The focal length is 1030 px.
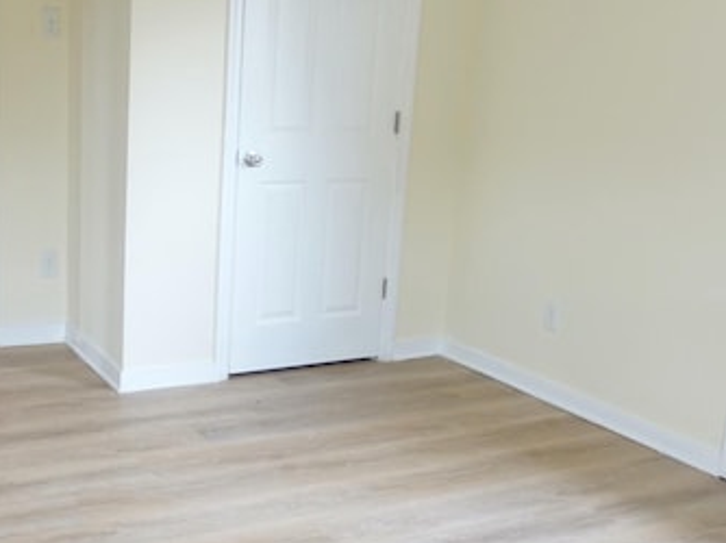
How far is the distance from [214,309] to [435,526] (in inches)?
60.7

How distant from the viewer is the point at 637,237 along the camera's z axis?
397cm

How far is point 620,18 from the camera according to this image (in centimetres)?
401

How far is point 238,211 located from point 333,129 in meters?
0.56

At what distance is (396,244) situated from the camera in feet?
15.5

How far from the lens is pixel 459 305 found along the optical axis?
490cm

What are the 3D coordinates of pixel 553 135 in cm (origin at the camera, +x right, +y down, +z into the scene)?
(78, -56, 434)

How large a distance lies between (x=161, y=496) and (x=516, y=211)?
2123 mm

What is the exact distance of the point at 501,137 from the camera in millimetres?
4615

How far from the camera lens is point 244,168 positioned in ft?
13.8

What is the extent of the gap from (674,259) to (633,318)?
0.97 feet

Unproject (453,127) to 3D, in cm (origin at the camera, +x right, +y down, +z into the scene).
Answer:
(41, -66, 476)

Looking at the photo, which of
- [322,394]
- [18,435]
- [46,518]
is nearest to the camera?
[46,518]

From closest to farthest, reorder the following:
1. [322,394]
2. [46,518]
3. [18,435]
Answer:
[46,518]
[18,435]
[322,394]

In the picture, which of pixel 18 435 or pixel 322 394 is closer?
pixel 18 435

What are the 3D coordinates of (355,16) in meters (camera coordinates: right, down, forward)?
(-0.04, -1.07, 4.36)

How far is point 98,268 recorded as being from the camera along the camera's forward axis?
14.1 feet

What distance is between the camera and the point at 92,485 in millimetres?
3217

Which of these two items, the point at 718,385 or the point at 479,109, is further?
the point at 479,109

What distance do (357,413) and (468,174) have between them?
1326mm

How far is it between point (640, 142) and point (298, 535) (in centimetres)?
199

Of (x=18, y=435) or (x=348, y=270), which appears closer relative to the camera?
(x=18, y=435)

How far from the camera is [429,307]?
492cm
